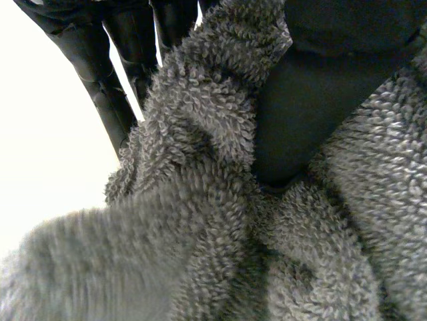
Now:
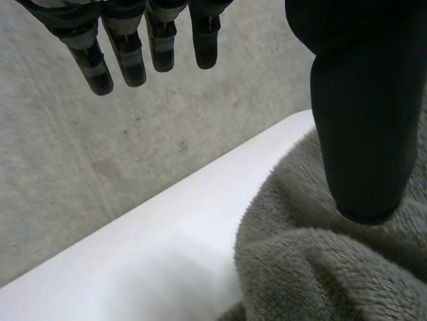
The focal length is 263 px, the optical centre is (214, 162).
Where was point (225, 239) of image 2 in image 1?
out of view
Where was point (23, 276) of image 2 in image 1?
out of view
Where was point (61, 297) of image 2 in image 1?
out of view
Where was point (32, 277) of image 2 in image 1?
out of view
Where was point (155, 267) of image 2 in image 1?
out of view
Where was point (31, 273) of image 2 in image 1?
out of view
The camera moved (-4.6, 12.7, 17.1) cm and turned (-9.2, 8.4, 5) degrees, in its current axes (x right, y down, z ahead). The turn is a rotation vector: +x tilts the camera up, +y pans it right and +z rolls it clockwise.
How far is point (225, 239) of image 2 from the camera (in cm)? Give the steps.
Match in image 1: out of view, so can't triangulate
Estimated depth ≈ 36.9 cm
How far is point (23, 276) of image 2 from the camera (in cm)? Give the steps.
Match in image 1: out of view, so can't triangulate
Estimated depth ≈ 44.0 cm
